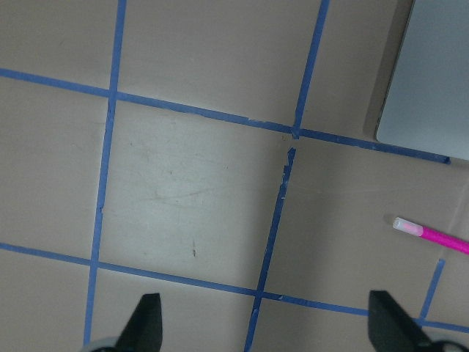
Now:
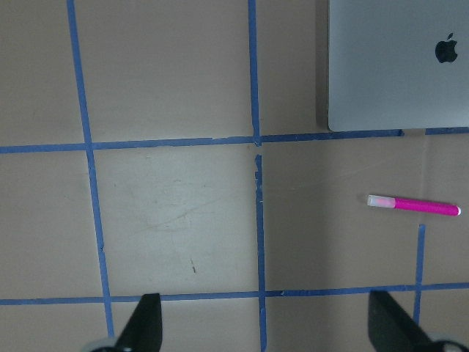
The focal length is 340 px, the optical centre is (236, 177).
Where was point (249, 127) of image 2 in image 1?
[291, 117]
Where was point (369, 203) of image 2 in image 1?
[395, 226]
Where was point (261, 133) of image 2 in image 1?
[302, 126]
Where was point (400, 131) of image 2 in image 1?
[447, 159]
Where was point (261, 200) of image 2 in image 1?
[283, 197]
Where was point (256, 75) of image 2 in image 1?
[314, 61]
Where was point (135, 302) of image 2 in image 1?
[123, 273]
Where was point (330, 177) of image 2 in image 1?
[362, 190]
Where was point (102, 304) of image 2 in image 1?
[88, 268]
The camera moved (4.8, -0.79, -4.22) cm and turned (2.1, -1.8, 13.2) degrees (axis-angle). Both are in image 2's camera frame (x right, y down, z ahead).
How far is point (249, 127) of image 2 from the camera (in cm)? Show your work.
In image 1: (291, 117)
Lens distortion: small
With the camera's turn undone = (291, 117) rotated by (-2.1, 1.8, -13.2) degrees = (288, 117)
Shift in x = 288 − 249 = 39 px
Pixels from centre = 288 − 236 = 52 px
Depth = (focal length × move right − pixels from centre × move ahead) / shift = (340 × 4.8 − 52 × (-4.22)) / 39 = (1632 − (-219.44)) / 39 = 1851.44 / 39 = 47.5 cm
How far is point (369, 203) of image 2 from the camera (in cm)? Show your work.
In image 1: (395, 226)
Lens distortion: small
With the camera's turn undone = (395, 226) rotated by (-2.1, 1.8, -13.2) degrees = (417, 200)
Shift in x = 417 − 369 = 48 px
Pixels from centre = 417 − 236 = 181 px
Depth = (focal length × move right − pixels from centre × move ahead) / shift = (340 × 4.8 − 181 × (-4.22)) / 48 = (1632 − (-763.82)) / 48 = 2395.82 / 48 = 49.9 cm
